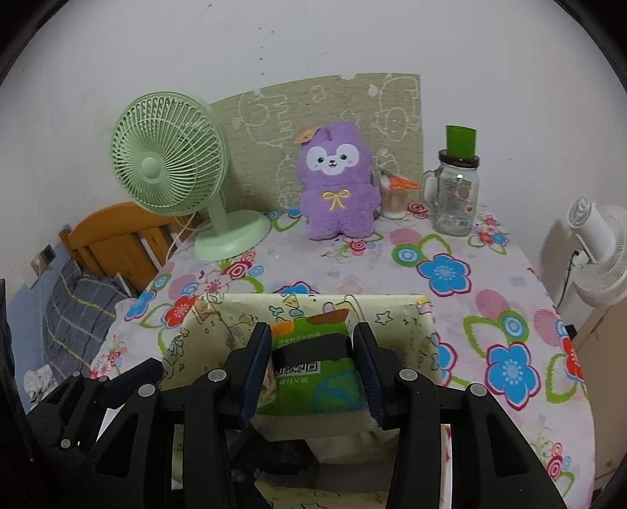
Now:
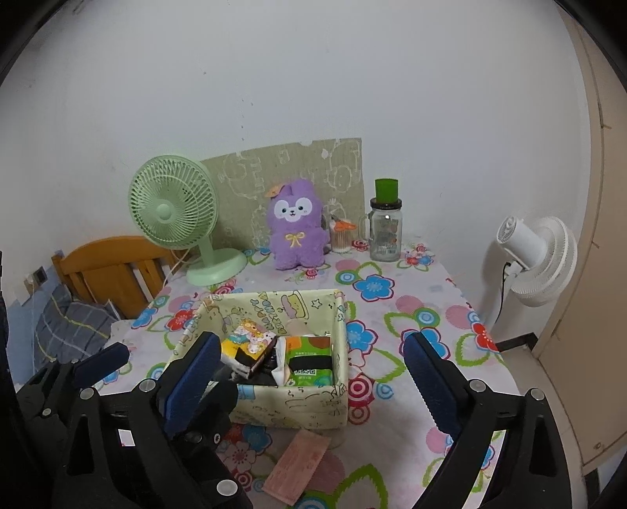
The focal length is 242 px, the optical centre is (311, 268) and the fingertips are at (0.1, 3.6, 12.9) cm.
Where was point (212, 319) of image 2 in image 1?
[209, 332]
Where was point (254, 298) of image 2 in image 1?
[275, 304]
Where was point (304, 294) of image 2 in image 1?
[364, 303]
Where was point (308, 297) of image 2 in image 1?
[370, 308]
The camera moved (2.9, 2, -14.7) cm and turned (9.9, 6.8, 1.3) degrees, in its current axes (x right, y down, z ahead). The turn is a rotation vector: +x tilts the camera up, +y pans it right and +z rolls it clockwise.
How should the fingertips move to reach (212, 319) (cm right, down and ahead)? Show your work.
Match in image 1: (209, 332)
Lens distortion: small
Without the rotation = (209, 332) rotated by (-9.9, -6.8, -1.3) degrees = (167, 388)
Disparity in y = 388 − 319 = 69 px
Pixels from centre = 388 − 268 = 120 px
Depth = (focal length × move down − pixels from centre × move ahead) / disparity = (242 × 2 − 120 × (-14.7)) / 69 = (484 − (-1764)) / 69 = 2248 / 69 = 32.6 cm
Right of the camera ≈ -14.4 cm
Down from the camera ≈ 7.5 cm
Offset = (right, down, depth) − fingertips = (-14.4, 7.5, 32.6) − (0.1, 3.6, 12.9) = (-14.5, 3.9, 19.7) cm
Between the fingers? no
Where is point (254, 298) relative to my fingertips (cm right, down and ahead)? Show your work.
Match in image 1: (275, 304)
Lens distortion: small
Without the rotation = (275, 304) rotated by (-9.9, -6.8, -1.3) degrees = (244, 351)
Disparity in y = 351 − 298 = 53 px
Pixels from centre = 351 − 268 = 83 px
Depth = (focal length × move down − pixels from centre × move ahead) / disparity = (242 × 2 − 83 × (-14.7)) / 53 = (484 − (-1220.1)) / 53 = 1704.1 / 53 = 32.2 cm
Right of the camera ≈ -7.8 cm
Down from the camera ≈ 4.1 cm
Offset = (right, down, depth) − fingertips = (-7.8, 4.1, 32.2) − (0.1, 3.6, 12.9) = (-7.9, 0.5, 19.3) cm
Between the fingers? no
